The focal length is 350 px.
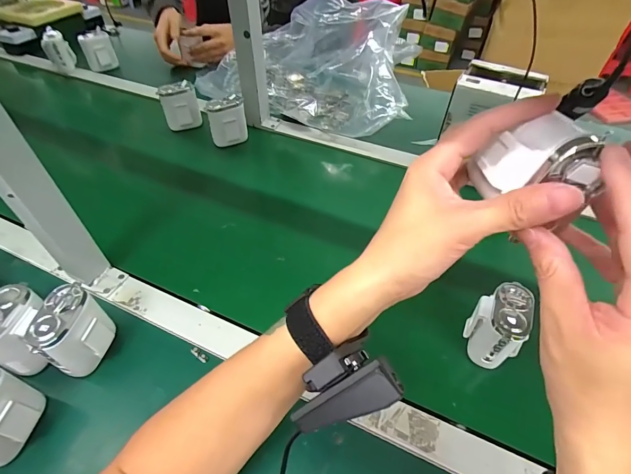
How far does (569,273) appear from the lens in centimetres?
19.3

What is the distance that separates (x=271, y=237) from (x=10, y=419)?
54.2 cm

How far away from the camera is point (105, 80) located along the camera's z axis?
953 mm

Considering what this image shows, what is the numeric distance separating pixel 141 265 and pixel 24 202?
193mm

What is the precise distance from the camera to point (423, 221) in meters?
0.208

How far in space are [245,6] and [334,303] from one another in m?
0.555

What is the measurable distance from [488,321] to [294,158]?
58.7 cm

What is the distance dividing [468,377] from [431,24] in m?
2.531

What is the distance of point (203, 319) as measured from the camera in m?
0.433

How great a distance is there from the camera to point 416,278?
0.213 meters

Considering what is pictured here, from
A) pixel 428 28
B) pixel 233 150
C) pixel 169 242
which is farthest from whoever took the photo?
pixel 428 28

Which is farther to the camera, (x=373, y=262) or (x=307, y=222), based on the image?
(x=307, y=222)

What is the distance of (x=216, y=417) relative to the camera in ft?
0.825

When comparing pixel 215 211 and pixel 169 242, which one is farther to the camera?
pixel 215 211

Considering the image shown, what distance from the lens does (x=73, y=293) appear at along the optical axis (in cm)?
36.1

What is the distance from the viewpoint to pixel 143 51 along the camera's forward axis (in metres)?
1.227

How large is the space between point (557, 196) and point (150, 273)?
20.85 inches

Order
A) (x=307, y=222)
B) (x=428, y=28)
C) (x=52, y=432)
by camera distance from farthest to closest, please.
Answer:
(x=428, y=28)
(x=307, y=222)
(x=52, y=432)

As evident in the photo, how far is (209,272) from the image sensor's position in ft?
2.135

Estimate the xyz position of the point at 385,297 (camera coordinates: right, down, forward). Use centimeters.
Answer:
(4.5, 3.8, 22.6)

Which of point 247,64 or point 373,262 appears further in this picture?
point 247,64

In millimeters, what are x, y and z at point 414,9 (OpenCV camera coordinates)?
(677, -1551, 2416)

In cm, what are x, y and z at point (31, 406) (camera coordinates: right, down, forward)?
(-27.7, 16.5, 34.5)
